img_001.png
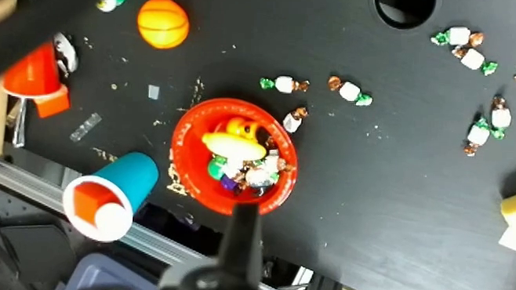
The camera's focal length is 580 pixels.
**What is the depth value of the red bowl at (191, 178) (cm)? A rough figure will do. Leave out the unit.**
80

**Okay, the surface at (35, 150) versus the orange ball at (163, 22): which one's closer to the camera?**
orange ball at (163, 22)

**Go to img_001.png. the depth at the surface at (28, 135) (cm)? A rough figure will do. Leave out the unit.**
93

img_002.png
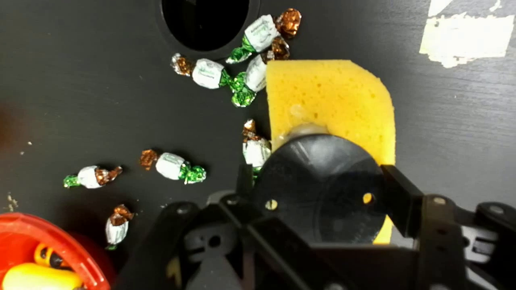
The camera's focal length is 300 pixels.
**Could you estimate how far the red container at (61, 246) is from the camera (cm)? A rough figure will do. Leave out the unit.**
24

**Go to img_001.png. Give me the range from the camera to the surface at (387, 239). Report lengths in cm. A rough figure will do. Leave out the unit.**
82

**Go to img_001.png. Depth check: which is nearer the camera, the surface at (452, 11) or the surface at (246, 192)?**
surface at (452, 11)

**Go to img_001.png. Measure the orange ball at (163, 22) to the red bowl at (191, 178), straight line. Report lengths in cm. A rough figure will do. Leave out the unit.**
21

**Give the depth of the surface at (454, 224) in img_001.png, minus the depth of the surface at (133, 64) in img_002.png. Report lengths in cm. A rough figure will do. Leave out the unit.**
53

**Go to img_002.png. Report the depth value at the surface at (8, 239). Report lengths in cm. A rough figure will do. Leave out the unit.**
28

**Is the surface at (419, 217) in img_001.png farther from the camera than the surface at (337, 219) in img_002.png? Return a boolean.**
True

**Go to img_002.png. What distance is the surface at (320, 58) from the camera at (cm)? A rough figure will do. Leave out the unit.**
21

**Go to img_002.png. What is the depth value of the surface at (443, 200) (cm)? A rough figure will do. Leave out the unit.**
12

